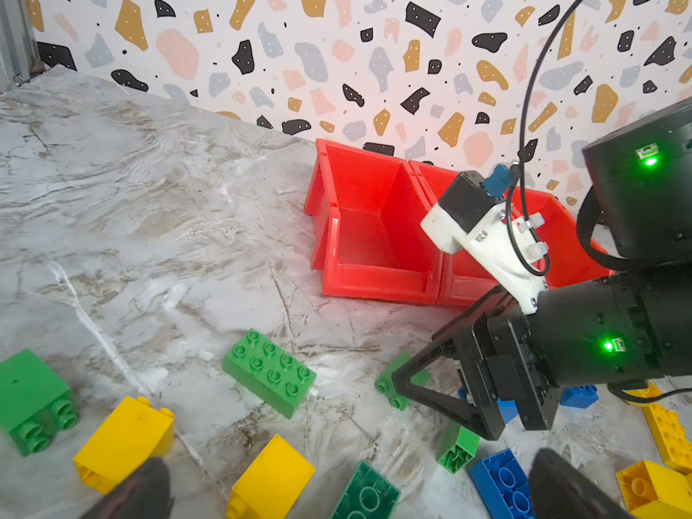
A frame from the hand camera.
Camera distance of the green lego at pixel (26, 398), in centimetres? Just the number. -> 20.1
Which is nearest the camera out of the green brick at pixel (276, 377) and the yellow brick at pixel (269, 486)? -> yellow brick
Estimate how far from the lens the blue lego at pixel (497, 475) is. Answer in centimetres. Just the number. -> 26.8
